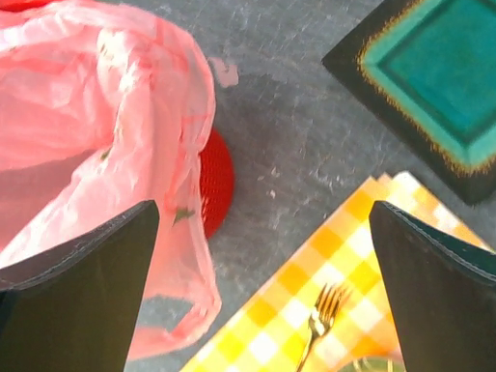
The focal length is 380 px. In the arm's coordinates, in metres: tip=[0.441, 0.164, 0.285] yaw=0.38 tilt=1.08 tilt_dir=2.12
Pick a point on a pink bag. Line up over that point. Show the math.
Pink bag: at (89, 94)
Where the gripper would land: (337, 223)
Gap right in the picture ≈ -0.165 m
Gap up in the picture ≈ 0.095 m
Picture right, in the arm's axes = (cos(yaw), sin(yaw)) = (cos(0.38), sin(0.38)) = (0.929, 0.371)
Picture up, in the arm's axes = (-sin(yaw), cos(yaw)) = (-0.371, 0.929)
Move = gap right × picture right + gap up × picture up = -0.165 × (0.929, 0.371) + 0.095 × (-0.371, 0.929) = (-0.189, 0.027) m
Goal = tip + move = (0.441, 0.164) + (-0.189, 0.027) = (0.252, 0.191) m
Distance to move = √((-0.189)² + 0.027²) = 0.191 m
Already lined up (within 0.02 m)? 0.191 ≥ 0.02, so no
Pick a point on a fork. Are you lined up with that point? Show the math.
Fork: at (324, 311)
Where the gripper would land: (337, 223)
Gap right in the picture ≈ -0.016 m
Gap up in the picture ≈ -0.089 m
Picture right, in the arm's axes = (cos(yaw), sin(yaw)) = (cos(0.38), sin(0.38)) = (0.929, 0.371)
Picture up, in the arm's axes = (-sin(yaw), cos(yaw)) = (-0.371, 0.929)
Move = gap right × picture right + gap up × picture up = -0.016 × (0.929, 0.371) + (-0.089) × (-0.371, 0.929) = (0.018, -0.089) m
Goal = tip + move = (0.441, 0.164) + (0.018, -0.089) = (0.459, 0.075) m
Distance to move = √(0.018² + (-0.089)²) = 0.091 m
Lined up (within 0.02 m)? 0.091 ≥ 0.02, so no
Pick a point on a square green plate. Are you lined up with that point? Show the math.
Square green plate: at (464, 61)
Where the gripper would land: (337, 223)
Gap right in the picture ≈ 0.134 m
Gap up in the picture ≈ 0.157 m
Picture right, in the arm's axes = (cos(yaw), sin(yaw)) = (cos(0.38), sin(0.38)) = (0.929, 0.371)
Picture up, in the arm's axes = (-sin(yaw), cos(yaw)) = (-0.371, 0.929)
Move = gap right × picture right + gap up × picture up = 0.134 × (0.929, 0.371) + 0.157 × (-0.371, 0.929) = (0.066, 0.196) m
Goal = tip + move = (0.441, 0.164) + (0.066, 0.196) = (0.507, 0.360) m
Distance to move = √(0.066² + 0.196²) = 0.207 m
Lined up (within 0.02 m)? 0.207 ≥ 0.02, so no
